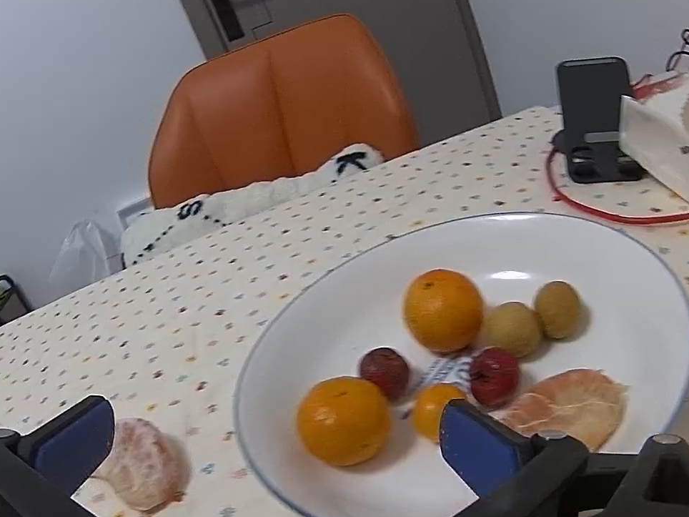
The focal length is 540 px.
Out of the dark red fruit seen at (494, 372) and the small orange seen at (344, 414), which is the smaller object in actual size? The dark red fruit.
Where the dark red fruit seen at (494, 372) is the reference, is the small orange seen at (344, 414) right or left of it in the photo? Left.
As the image shows it, is the white plate seen at (637, 337) left or right of the small orange seen at (344, 414)? Right.
